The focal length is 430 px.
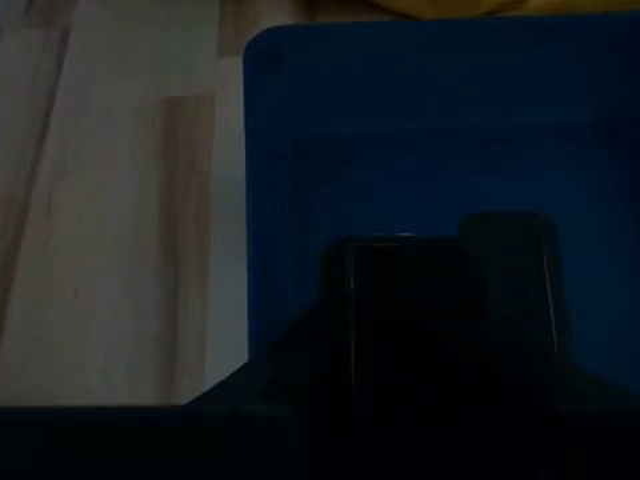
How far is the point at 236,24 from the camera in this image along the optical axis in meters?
0.292

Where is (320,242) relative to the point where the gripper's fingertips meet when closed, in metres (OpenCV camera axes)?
(-0.018, -0.018, 0.116)

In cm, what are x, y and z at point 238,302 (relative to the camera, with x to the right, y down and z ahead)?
(-4.0, 3.0, 21.6)

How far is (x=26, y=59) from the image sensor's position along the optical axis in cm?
28.3

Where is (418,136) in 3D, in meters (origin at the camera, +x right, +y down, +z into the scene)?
(0.057, -0.060, 0.246)

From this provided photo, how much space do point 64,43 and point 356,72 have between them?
0.654 feet

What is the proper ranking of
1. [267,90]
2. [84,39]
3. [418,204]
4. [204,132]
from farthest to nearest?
[84,39], [204,132], [418,204], [267,90]

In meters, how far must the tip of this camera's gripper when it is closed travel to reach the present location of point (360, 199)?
0.132

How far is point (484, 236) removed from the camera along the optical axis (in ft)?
0.421

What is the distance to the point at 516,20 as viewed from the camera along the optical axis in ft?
0.645

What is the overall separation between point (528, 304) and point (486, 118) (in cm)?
15.9

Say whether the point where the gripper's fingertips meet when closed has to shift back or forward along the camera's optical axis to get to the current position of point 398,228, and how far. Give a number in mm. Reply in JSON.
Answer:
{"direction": "forward", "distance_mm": 117}

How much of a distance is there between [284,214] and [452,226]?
89mm

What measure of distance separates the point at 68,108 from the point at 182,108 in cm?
6.6

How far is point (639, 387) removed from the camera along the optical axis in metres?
0.187

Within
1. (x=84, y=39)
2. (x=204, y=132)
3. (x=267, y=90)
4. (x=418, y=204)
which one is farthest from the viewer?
(x=84, y=39)

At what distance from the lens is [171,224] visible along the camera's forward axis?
23.4cm

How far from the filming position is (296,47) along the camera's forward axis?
0.657 ft

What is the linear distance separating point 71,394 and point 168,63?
0.197 m

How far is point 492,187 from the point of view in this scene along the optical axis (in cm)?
23.3

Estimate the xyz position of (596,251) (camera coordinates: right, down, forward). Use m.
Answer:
(0.145, 0.006, 0.214)

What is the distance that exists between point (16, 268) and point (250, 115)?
0.485 ft

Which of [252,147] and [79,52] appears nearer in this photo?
[252,147]

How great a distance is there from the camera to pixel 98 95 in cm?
27.0

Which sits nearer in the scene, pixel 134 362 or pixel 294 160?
pixel 134 362

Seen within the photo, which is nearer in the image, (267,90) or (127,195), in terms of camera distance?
(267,90)

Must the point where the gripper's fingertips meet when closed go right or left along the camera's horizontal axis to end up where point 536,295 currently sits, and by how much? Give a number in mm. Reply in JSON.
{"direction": "right", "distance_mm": 43}
